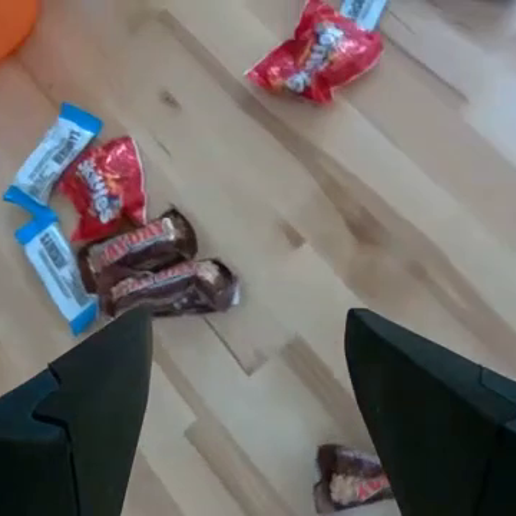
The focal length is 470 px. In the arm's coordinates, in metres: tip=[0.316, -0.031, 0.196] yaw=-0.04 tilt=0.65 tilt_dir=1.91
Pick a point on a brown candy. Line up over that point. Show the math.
Brown candy: at (349, 480)
Where the gripper would land: (318, 356)
Error right in the picture ≈ 0.016 m
Error up in the picture ≈ -0.069 m
Picture right, in the arm's axes = (cos(yaw), sin(yaw)) = (cos(-0.04), sin(-0.04)) = (0.999, -0.040)
Picture up, in the arm's axes = (-sin(yaw), cos(yaw)) = (0.040, 0.999)
Move = error right · picture right + error up · picture up = 0.016 · (0.999, -0.040) + (-0.069) · (0.040, 0.999) = (0.013, -0.070) m
Target = tip + move = (0.316, -0.031) + (0.013, -0.070) = (0.329, -0.101) m
Length of the move = √(0.013² + (-0.070)²) = 0.071 m
Lined up to begin with (within 0.02 m)? 0.071 ≥ 0.02, so no
